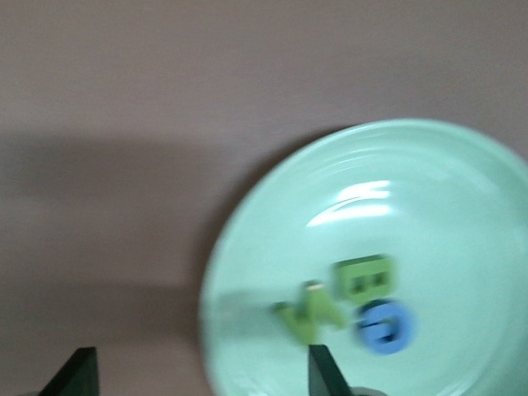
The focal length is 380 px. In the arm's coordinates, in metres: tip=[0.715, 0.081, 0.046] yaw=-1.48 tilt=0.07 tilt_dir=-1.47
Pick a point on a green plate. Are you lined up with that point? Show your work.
Green plate: pixel (426, 193)
Spot straight below the gripper: (202, 325)
Offset right in the picture ≈ 0.124 m
Offset up in the picture ≈ 0.066 m
Picture right, in the arm's axes = (cos(yaw), sin(yaw)) = (cos(-1.48), sin(-1.48)) = (0.091, -0.996)
Picture up, in the arm's axes = (-sin(yaw), cos(yaw)) = (0.996, 0.091)
Move = offset right * picture right + offset up * picture up = 0.124 * (0.091, -0.996) + 0.066 * (0.996, 0.091) = (0.077, -0.117) m
New position = tip + move = (0.715, 0.081) + (0.077, -0.117) = (0.792, -0.036) m
Distance to move = sqrt(0.077^2 + (-0.117)^2) = 0.140 m
Lined up (within 0.02 m)? 0.140 >= 0.02, so no
